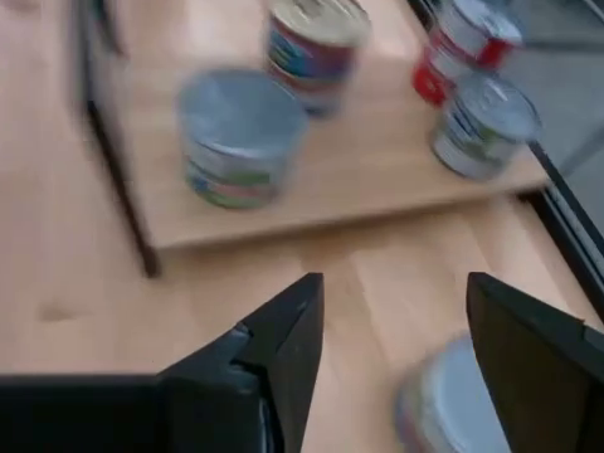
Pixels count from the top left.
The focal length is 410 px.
Which sideways error, right or left from the camera's view, does the silver lid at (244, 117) have when the gripper is the reference?

left

If the gripper moved left, as seen from its wrist camera, would that carry it toward the silver lid?

yes

